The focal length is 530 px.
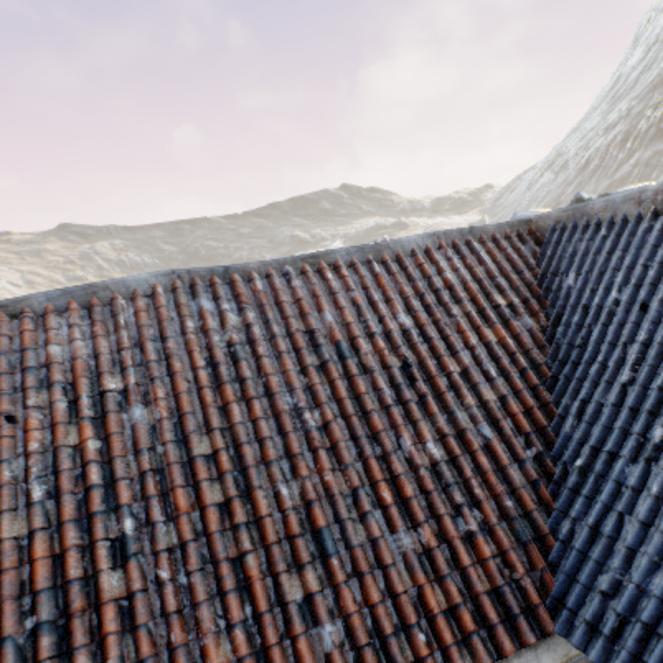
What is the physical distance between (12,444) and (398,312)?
3.52 metres

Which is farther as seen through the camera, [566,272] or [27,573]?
[566,272]

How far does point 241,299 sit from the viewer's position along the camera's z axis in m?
5.51

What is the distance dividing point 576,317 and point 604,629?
2.95 m

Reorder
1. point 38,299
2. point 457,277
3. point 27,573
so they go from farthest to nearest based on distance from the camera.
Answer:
1. point 457,277
2. point 38,299
3. point 27,573

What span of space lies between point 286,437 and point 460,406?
164 centimetres

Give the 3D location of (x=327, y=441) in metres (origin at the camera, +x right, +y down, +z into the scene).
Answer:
(-0.02, 0.95, 4.51)

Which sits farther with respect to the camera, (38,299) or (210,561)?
(38,299)

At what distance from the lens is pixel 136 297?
544 centimetres

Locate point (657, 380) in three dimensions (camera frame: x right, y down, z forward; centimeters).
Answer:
(258, 38, 385)

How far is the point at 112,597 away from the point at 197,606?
0.56 metres

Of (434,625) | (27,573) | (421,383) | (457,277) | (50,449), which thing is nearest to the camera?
(434,625)

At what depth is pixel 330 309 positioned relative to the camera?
18.3 feet

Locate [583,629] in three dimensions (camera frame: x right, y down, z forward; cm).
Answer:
(173, 205, 325)

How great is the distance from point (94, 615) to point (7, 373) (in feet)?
7.41

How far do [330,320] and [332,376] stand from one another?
0.70 metres

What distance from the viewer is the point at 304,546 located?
3847 mm

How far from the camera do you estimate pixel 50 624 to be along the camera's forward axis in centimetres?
351

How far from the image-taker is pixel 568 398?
4.62 m

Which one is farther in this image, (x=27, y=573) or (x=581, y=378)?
(x=581, y=378)

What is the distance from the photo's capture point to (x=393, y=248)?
20.3ft

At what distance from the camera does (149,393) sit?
4.77 meters

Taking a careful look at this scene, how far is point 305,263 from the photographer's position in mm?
5940
